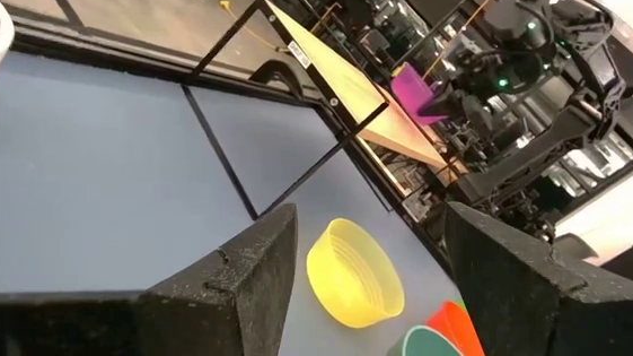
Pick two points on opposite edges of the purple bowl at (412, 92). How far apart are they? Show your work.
Physical span ≈ 5.7 cm
Edges: (402, 107), (428, 87)
Span in pixels = √((428 − 402)² + (107 − 87)²) = 33 px
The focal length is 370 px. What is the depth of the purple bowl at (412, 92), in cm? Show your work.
Distance from the camera = focal length × physical span / span in pixels = 370 × 5.7 / 33 = 63.9 cm
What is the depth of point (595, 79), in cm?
58.2
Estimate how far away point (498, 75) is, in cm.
52.9
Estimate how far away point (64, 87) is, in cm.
32.0
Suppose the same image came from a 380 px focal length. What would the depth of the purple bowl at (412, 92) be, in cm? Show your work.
Distance from the camera = focal length × physical span / span in pixels = 380 × 5.7 / 33 = 65.6 cm
